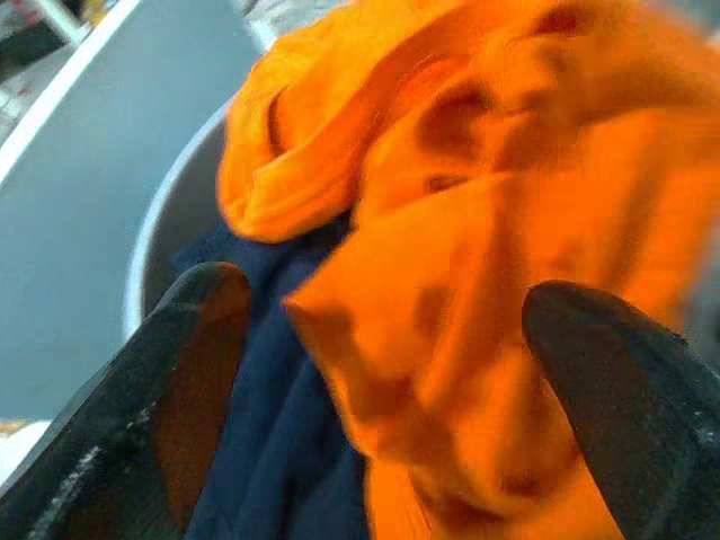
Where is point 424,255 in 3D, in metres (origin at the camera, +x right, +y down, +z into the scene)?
(0.017, -0.004, 0.121)

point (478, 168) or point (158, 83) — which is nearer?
point (478, 168)

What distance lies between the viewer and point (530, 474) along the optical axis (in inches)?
4.10

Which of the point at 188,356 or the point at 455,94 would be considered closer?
the point at 188,356

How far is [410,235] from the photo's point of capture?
0.12 metres

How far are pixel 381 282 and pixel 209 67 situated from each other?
33.8cm

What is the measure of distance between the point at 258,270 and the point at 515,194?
11.9 centimetres

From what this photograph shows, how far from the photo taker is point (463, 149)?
0.439ft

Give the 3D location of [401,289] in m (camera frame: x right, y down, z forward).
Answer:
(0.011, 0.005, 0.120)

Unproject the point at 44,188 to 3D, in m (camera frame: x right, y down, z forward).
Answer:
(-0.206, -0.053, 0.297)

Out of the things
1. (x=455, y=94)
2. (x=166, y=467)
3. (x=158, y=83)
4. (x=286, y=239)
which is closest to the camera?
(x=166, y=467)

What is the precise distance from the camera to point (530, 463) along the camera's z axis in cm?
10.4

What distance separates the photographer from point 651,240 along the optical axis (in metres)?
0.12

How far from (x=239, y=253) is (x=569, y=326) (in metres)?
0.16

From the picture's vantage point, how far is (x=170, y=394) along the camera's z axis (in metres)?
0.06

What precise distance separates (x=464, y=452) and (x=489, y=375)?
0.74 inches

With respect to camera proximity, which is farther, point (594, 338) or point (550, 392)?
point (550, 392)

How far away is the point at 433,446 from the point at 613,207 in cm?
7.8

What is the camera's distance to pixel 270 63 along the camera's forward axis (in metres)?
0.27

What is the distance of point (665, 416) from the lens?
0.06 metres

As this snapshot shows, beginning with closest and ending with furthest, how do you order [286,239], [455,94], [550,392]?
[550,392] → [455,94] → [286,239]

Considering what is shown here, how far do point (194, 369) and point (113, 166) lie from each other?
31.6 centimetres

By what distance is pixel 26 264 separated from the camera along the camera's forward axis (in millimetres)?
297
